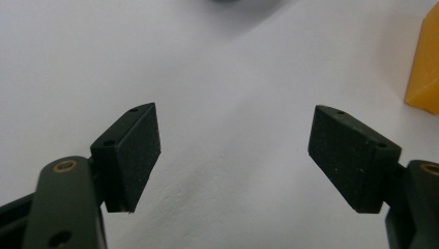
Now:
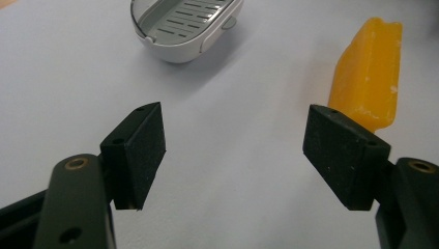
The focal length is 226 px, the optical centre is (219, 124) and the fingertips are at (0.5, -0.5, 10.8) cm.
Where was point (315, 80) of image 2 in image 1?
[396, 35]
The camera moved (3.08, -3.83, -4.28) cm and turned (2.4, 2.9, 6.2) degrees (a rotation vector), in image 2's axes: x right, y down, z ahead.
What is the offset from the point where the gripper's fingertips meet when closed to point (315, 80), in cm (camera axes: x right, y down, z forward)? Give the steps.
In image 1: (396, 35)
Lens distortion: small
Without the rotation = (396, 35) rotated by (-2.4, -2.9, -6.2) degrees = (366, 32)
Shift in x = 366 - 315 = 51 px
Pixels from centre = 366 - 219 = 147 px
Depth = (focal length · move right - pixels from centre · move ahead) / shift = (226 · 3.08 - 147 · (-4.28)) / 51 = (696.08 - (-629.16)) / 51 = 1325.24 / 51 = 26.0 cm
Right of the camera = (x - centre x) · depth / focal length = (315 - 219) · 26.0 / 226 = 11.0 cm
Down from the camera = (y - centre y) · depth / focal length = (80 - 124) · 26.0 / 226 = -5.1 cm
From the fingertips = (right, down, depth) - fingertips = (11.0, -5.1, 26.0) - (0.5, -0.5, 10.8) = (10.5, -4.6, 15.2) cm
Between the fingers? no
